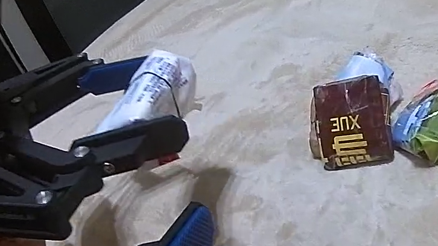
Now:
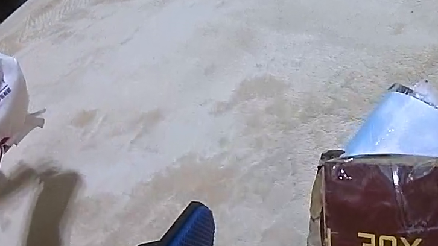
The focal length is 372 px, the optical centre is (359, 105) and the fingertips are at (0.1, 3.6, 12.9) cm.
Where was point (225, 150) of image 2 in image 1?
[265, 104]
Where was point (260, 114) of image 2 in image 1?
[285, 83]
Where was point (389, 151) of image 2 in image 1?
[345, 79]
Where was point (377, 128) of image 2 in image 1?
[343, 74]
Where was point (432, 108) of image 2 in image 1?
[371, 59]
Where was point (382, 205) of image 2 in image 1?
[340, 101]
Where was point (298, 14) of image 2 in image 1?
[307, 26]
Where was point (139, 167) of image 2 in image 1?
[214, 120]
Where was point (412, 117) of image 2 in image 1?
[360, 65]
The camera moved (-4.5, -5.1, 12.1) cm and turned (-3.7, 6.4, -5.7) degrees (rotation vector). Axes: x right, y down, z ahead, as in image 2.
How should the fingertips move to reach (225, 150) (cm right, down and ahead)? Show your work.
In image 1: (265, 104)
Lens distortion: small
With the camera's turn undone = (265, 104) rotated by (3.7, -6.4, 5.7) degrees = (221, 68)
Shift in y = 68 − 150 = -82 px
Pixels from centre = 68 − 105 = -37 px
Depth = (focal length × move down − pixels from centre × move ahead) ÷ shift = (372 × (-5.1) − (-37) × 12.1) ÷ (-82) = (-1897.2 − (-447.7)) ÷ (-82) = -1449.5 ÷ (-82) = 17.7 cm
Right of the camera ≈ -6.7 cm
Down from the camera ≈ 2.3 cm
From the fingertips = (right, down, depth) − fingertips = (-6.7, 2.3, 17.7) − (0.1, 3.6, 12.9) = (-6.8, -1.3, 4.8) cm
If I closed now, would that point be between the fingertips? no
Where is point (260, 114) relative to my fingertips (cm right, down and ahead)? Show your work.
In image 1: (285, 83)
Lens distortion: small
With the camera's turn undone = (285, 83) rotated by (3.7, -6.4, 5.7) degrees = (244, 48)
Shift in y = 48 − 114 = -66 px
Pixels from centre = 48 − 105 = -57 px
Depth = (focal length × move down − pixels from centre × move ahead) ÷ shift = (372 × (-5.1) − (-57) × 12.1) ÷ (-66) = (-1897.2 − (-689.7)) ÷ (-66) = -1207.5 ÷ (-66) = 18.3 cm
Right of the camera = (x − centre x) × depth ÷ focal length = (260 − 359) × 18.3 ÷ 372 = -4.9 cm
Down from the camera = (y − centre y) × depth ÷ focal length = (114 − 105) × 18.3 ÷ 372 = 0.4 cm
From the fingertips = (right, down, depth) − fingertips = (-4.9, 0.4, 18.3) − (0.1, 3.6, 12.9) = (-5.0, -3.2, 5.4) cm
If I closed now, would that point be between the fingertips? no
